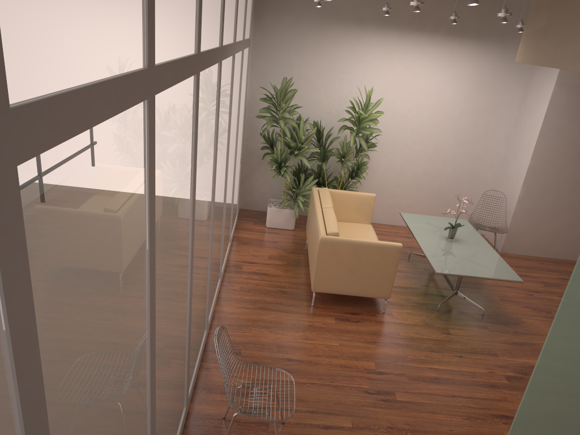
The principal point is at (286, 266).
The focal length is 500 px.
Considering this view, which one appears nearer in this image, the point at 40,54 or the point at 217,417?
the point at 40,54

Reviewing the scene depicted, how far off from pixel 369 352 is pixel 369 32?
4.55 m

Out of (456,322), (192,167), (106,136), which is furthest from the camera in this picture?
(456,322)

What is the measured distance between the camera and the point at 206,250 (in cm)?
393

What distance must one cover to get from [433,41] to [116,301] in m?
6.69

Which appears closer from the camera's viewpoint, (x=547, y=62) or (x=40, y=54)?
(x=40, y=54)

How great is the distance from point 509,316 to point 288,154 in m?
3.86

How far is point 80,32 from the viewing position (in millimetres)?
1114

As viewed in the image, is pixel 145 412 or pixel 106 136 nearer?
pixel 106 136

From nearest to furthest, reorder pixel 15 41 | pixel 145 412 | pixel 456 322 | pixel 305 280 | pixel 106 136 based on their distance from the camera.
pixel 15 41 < pixel 106 136 < pixel 145 412 < pixel 456 322 < pixel 305 280

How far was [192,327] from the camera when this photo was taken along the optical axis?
3.54m

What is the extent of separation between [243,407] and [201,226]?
1263 mm

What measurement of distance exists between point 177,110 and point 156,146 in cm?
41

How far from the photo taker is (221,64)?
3645mm

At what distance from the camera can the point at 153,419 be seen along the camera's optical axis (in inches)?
94.2

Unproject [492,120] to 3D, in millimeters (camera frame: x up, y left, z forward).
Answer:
(2130, -3027, 7338)

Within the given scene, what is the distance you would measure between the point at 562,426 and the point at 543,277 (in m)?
3.82

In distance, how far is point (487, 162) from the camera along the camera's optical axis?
24.9ft

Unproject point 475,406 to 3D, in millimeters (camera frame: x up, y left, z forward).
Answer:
(-1175, -1576, 4169)

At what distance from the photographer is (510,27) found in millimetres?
6803

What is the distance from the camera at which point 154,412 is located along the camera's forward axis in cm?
242

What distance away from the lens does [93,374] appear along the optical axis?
4.75 feet

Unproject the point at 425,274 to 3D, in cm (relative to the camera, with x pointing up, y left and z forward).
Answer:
(-12, -180, 644)
